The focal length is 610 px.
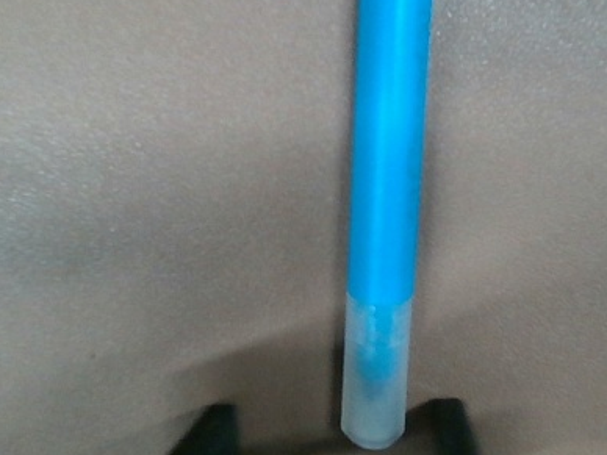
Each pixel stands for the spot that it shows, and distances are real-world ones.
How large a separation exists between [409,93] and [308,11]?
0.030 m

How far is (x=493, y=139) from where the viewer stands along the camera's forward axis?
0.134 m

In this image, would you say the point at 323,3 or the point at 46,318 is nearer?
the point at 323,3

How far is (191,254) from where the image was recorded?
0.480 feet

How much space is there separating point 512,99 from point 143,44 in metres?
0.083

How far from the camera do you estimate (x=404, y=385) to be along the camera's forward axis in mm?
142

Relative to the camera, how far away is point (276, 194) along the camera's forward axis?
14.1 centimetres

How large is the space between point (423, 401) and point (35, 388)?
9.5 centimetres

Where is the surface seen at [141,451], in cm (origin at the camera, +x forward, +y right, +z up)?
(15.9, -4.0, -5.6)

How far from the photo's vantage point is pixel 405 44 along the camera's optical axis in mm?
119

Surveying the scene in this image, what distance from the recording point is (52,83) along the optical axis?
14.0cm

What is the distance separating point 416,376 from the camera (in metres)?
0.149

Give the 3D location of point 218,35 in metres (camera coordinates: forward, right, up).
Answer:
(0.135, -0.018, 0.042)

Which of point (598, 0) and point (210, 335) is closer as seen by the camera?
point (598, 0)

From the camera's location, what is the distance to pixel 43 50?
13.9cm

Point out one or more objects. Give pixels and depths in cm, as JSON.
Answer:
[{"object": "marker", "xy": [393, 82], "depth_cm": 12.1}]

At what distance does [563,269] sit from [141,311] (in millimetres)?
102
